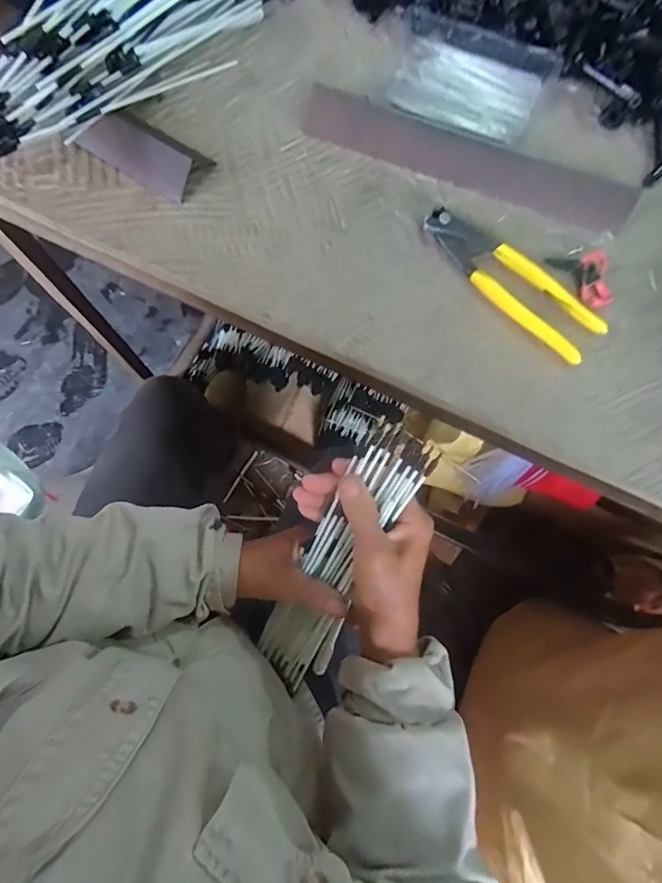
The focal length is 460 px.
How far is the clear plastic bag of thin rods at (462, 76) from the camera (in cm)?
40.8
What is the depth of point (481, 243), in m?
0.36
